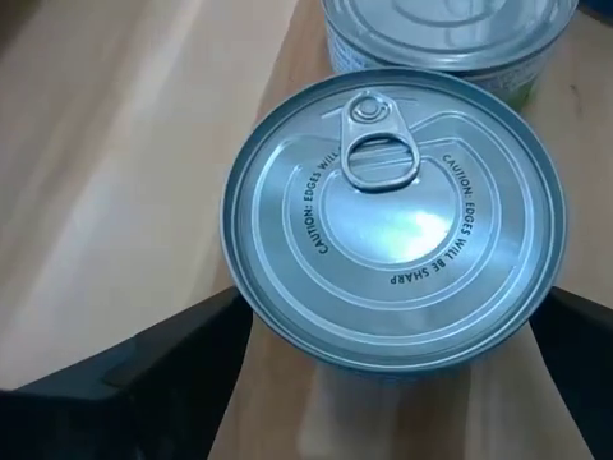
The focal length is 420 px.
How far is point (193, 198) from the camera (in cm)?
14.6
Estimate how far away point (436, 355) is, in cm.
8.4
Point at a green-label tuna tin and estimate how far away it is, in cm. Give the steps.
Pixel: (393, 208)
Endpoints: (222, 221), (565, 221)
Apparent size = 565 - 222 = 343 px
Physical size ≈ 8.0 cm
Depth = focal length × physical size / apparent size = 420 × 8.0 / 343 = 9.8 cm
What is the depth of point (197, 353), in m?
0.077
